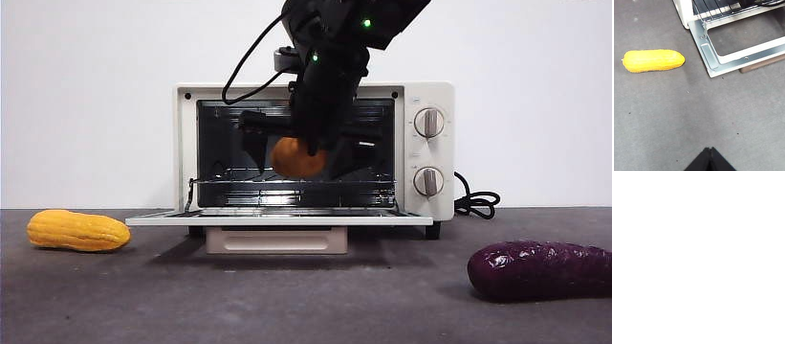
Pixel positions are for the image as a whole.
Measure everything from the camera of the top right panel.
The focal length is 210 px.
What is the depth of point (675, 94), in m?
0.468
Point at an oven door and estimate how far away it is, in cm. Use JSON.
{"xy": [715, 61], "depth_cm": 43.9}
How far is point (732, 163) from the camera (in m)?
0.405
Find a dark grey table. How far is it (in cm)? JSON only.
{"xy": [651, 121], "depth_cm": 44.5}
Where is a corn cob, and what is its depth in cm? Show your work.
Location: (653, 61)
Endpoints: (622, 62), (685, 59)
Span in the image = sqrt((685 - 622)**2 + (62 - 59)**2) = 63 px
Real span ~ 13.9 cm
Depth = focal length * real span / span in the image = 210 * 13.9 / 63 = 46.3 cm
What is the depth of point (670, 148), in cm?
42.1
